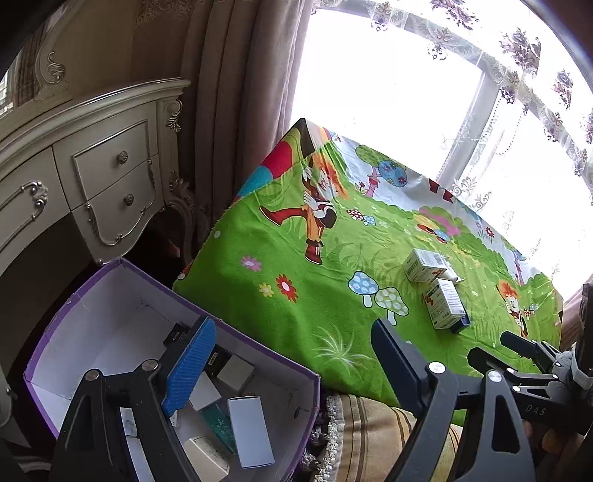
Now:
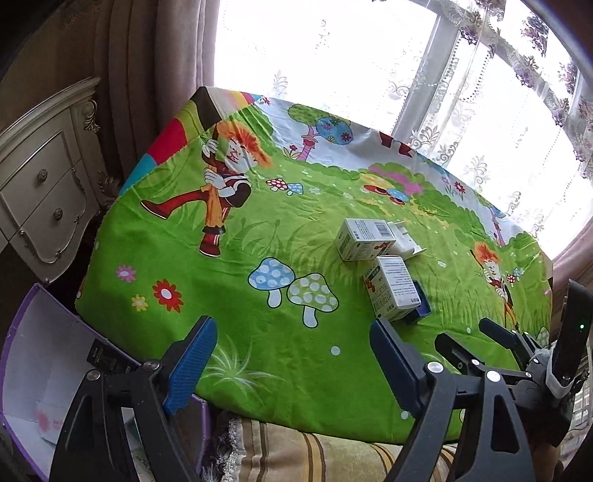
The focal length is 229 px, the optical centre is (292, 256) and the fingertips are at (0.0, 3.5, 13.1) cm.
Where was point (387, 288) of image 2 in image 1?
[444, 301]
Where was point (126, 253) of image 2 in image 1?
[250, 247]
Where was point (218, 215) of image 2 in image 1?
[316, 232]
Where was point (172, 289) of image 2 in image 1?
[289, 284]
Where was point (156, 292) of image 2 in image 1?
[278, 283]
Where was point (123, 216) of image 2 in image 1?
[245, 215]
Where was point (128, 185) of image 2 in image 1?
[250, 189]
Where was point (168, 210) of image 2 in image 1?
[280, 219]
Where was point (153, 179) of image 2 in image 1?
[269, 190]
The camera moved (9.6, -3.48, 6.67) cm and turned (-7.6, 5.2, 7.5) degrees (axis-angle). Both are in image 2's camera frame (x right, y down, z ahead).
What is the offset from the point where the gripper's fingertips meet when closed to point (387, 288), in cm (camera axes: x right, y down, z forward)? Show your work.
Same point in image 1: (444, 301)
Lens distortion: too large to triangulate
Depth by eye ≈ 23.1 cm
Right of the camera ≈ 10.3 cm
Down from the camera ≈ 3.5 cm
From the fingertips = (right, down, depth) − fingertips = (10.3, 3.5, 23.1) − (0.0, 3.5, 13.1) = (10.3, 0.0, 10.0) cm
Would closing now pinch that exact spot? no
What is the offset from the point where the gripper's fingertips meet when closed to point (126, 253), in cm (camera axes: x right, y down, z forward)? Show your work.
Same point in image 1: (250, 247)
Lens distortion: too large to triangulate
Depth by eye ≈ 19.2 cm
Right of the camera ≈ -17.2 cm
Down from the camera ≈ -0.3 cm
From the fingertips = (right, down, depth) − fingertips = (-17.2, -0.3, 19.2) − (0.0, 3.5, 13.1) = (-17.2, -3.8, 6.1) cm
Would closing now pinch that exact spot? no
